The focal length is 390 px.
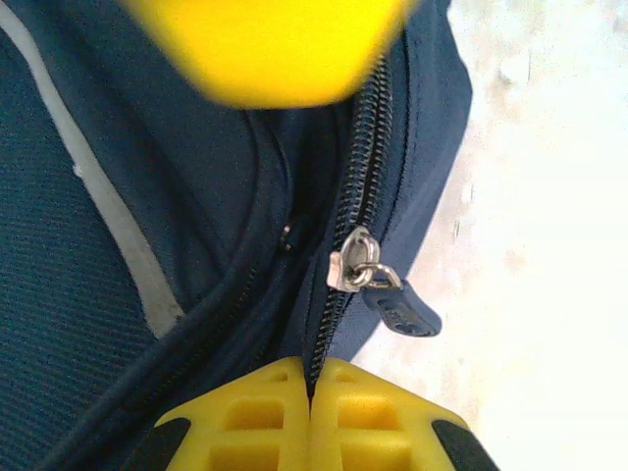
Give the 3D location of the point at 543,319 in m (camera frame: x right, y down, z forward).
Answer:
(0.087, 0.030, 0.142)

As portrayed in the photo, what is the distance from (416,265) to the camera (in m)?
0.16

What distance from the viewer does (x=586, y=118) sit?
6.28 inches

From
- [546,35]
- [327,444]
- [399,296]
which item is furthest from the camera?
[546,35]

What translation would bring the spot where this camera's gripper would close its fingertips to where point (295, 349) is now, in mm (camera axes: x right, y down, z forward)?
(-4, -6, 3)

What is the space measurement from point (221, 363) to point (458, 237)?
10.7 cm

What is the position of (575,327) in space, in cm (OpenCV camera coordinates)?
(9.7, 3.2, 13.9)

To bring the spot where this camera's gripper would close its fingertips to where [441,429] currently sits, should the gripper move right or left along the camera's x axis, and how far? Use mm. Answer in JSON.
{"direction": "right", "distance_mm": 21}

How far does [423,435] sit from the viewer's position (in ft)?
0.20

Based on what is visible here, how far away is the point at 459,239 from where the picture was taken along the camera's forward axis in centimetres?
15.7

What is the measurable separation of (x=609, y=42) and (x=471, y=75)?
0.06 m

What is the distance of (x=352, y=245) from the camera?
77mm

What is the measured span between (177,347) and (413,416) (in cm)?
5.5

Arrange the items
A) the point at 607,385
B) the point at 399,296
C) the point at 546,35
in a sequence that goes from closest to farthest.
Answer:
the point at 399,296
the point at 607,385
the point at 546,35

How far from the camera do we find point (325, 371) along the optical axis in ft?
0.27

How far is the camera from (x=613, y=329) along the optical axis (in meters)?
0.14

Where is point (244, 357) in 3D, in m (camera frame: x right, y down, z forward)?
(-0.016, 0.031, 0.099)

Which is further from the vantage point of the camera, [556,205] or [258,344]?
[556,205]

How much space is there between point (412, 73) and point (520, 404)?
0.391ft

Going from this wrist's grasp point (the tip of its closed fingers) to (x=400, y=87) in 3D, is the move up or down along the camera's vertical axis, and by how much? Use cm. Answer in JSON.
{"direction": "up", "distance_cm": 6.9}

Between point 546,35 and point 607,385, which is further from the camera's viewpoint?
point 546,35

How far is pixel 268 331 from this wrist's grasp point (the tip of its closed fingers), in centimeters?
1.6

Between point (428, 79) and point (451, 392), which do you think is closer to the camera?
point (428, 79)

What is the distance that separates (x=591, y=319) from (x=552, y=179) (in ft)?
0.18

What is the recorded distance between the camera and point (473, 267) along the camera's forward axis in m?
0.15

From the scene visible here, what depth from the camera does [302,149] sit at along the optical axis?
0.11 meters
